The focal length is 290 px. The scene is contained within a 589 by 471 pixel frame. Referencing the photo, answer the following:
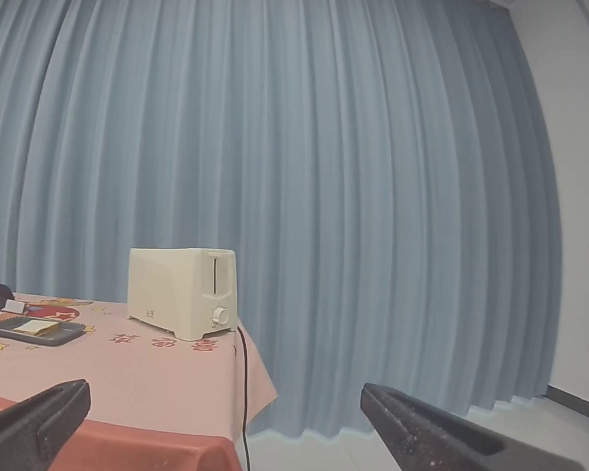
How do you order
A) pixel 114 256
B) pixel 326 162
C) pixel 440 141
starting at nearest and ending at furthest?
pixel 114 256, pixel 326 162, pixel 440 141

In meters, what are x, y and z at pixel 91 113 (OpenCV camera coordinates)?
(-0.991, -0.637, 1.173)

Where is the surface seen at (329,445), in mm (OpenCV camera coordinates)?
(214, 1022, 1258)

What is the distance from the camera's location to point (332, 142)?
1397 mm

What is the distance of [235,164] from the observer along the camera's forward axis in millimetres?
1300

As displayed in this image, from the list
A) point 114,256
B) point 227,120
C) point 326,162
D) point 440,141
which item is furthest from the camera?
point 440,141

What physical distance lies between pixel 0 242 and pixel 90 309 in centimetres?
109.5

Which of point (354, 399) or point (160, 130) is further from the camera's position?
point (354, 399)

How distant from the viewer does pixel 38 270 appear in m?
1.066

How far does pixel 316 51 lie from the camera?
141.1cm

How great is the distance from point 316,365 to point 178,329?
1.031 metres

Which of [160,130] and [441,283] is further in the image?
[441,283]

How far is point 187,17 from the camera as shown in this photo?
129.0 cm

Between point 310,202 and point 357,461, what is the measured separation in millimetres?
1216

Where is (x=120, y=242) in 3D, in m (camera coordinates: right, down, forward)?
(-0.776, 0.027, 1.155)

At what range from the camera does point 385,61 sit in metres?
1.481

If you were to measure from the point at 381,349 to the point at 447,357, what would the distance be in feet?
1.384

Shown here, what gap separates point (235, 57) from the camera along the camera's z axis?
133.5 centimetres

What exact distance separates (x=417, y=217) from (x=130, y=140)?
1.448 m

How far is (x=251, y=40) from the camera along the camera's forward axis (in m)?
1.356

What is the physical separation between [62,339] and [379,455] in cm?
145.3

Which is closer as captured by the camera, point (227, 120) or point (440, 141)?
point (227, 120)

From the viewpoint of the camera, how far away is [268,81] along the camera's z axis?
1.338 metres
